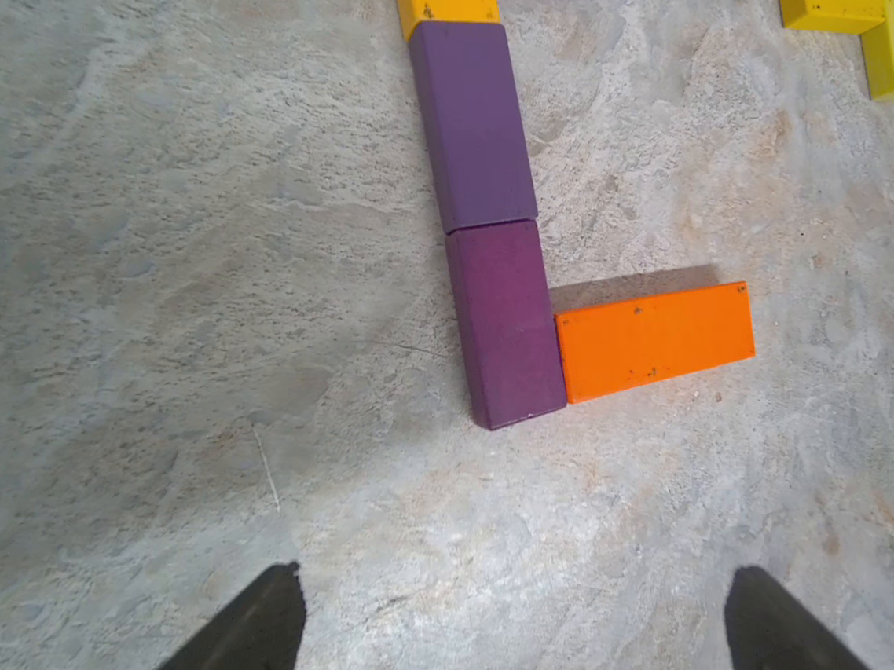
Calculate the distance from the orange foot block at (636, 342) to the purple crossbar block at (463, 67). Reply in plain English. The real-world distance between the orange foot block at (636, 342) and the purple crossbar block at (463, 67) is approximately 10.1 centimeters.
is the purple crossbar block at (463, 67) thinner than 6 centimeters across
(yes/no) Yes.
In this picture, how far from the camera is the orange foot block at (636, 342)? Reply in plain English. Looking through the camera, the orange foot block at (636, 342) is about 18.1 centimeters away.
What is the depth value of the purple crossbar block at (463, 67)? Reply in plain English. In this image, the depth of the purple crossbar block at (463, 67) is roughly 16.1 centimeters.
